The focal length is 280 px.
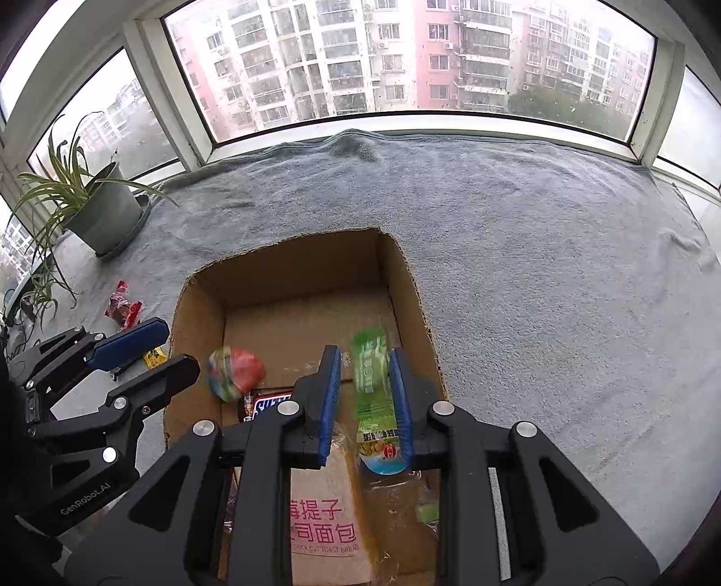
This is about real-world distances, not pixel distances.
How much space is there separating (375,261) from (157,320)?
0.161 meters

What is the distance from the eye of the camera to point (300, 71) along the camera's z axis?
31.9 cm

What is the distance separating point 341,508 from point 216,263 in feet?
0.622

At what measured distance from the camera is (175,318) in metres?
0.173

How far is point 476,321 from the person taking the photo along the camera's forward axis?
0.212m

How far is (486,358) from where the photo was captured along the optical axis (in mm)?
195

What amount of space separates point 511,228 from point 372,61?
0.306m

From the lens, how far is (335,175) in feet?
1.106

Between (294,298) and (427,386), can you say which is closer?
(427,386)

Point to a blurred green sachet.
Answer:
(373,386)

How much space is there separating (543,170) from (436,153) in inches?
6.26

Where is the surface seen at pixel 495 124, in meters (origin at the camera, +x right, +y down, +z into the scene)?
(0.216, -0.259, 0.356)

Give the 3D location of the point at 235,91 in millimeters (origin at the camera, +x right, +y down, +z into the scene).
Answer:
(-203, -312, 333)

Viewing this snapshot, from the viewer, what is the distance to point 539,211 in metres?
0.268

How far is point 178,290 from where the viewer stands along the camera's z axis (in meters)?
0.271

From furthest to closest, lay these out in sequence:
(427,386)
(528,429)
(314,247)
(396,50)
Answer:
(396,50) > (314,247) > (427,386) > (528,429)

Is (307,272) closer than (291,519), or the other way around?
(291,519)

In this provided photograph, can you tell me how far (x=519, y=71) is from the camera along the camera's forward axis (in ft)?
0.933
